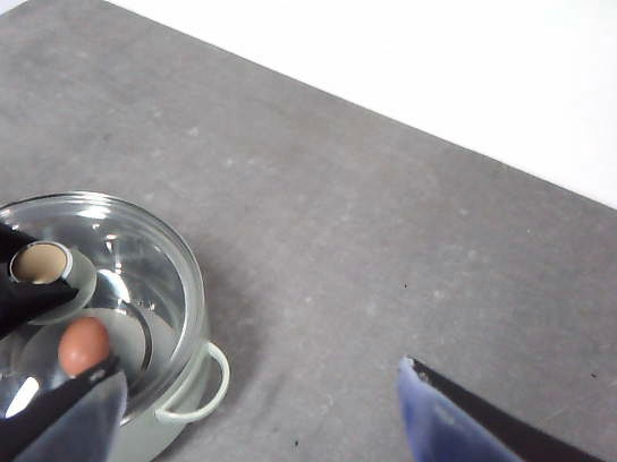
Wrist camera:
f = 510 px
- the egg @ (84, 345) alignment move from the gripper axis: left by 6.1 in and down by 6.0 in
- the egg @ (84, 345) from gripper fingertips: 14.0 in
